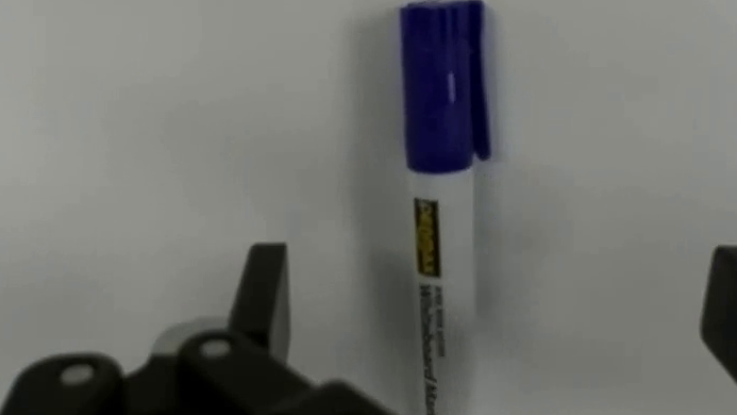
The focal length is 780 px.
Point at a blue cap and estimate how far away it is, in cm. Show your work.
Position in the image: (439, 25)
Endpoints: (441, 2), (449, 171)
Size in the image = sqrt((449 - 441)**2 + (171 - 2)**2) = 169 px
Physical size ~ 3.8 cm
Depth = focal length * physical size / size in the image = 780 * 3.8 / 169 = 17.5 cm
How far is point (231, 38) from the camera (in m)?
0.187
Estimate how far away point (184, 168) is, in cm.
19.8
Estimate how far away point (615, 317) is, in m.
0.201
